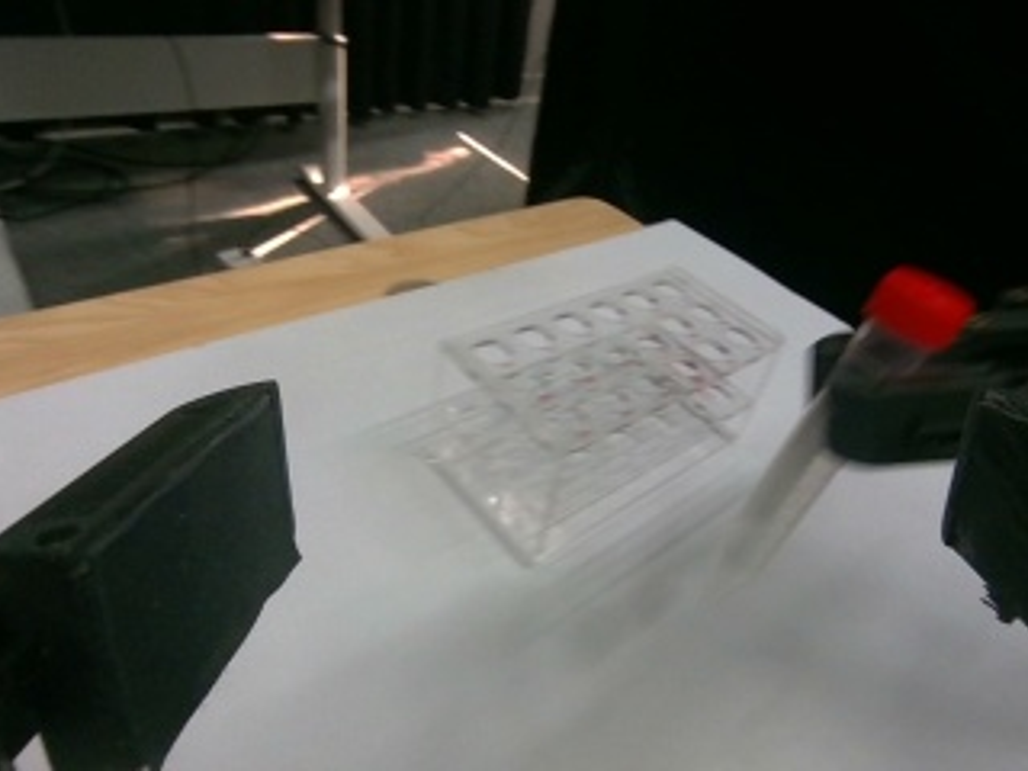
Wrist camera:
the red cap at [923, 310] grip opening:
0.021 m
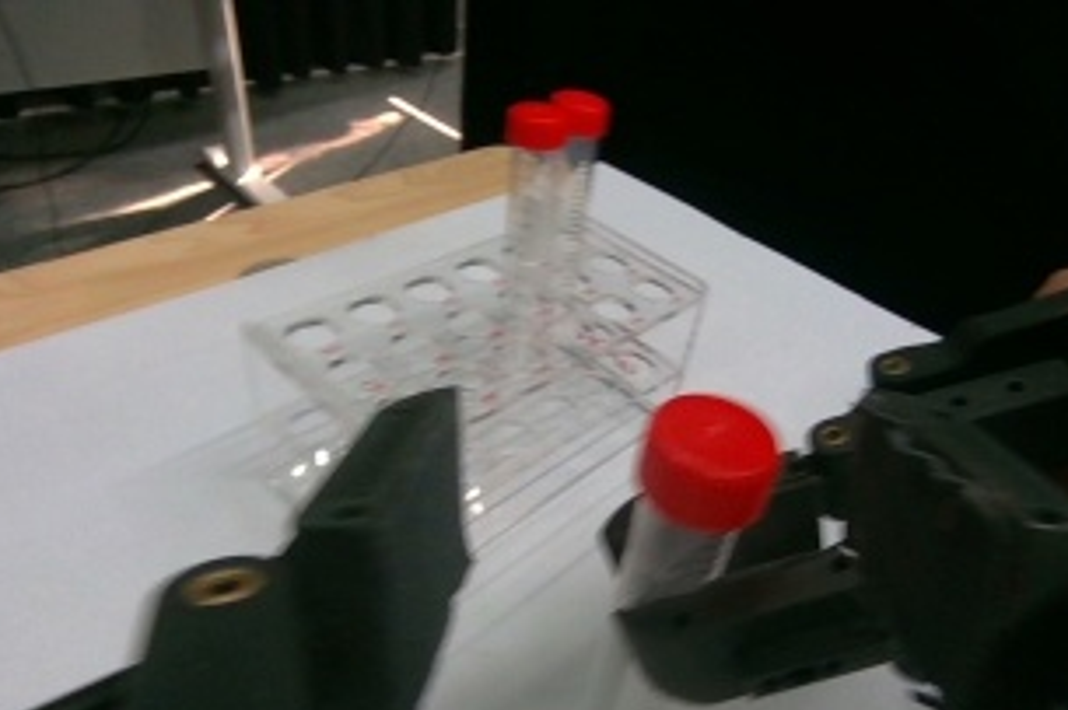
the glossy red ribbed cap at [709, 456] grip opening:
0.020 m
